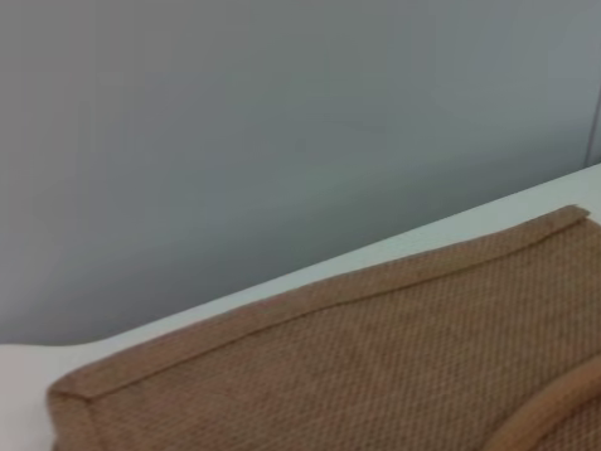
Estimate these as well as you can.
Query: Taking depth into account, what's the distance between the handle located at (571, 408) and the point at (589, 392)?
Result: 1.0 cm
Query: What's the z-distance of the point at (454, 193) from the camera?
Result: 45.3 cm
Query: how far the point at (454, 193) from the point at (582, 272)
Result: 10.5 cm
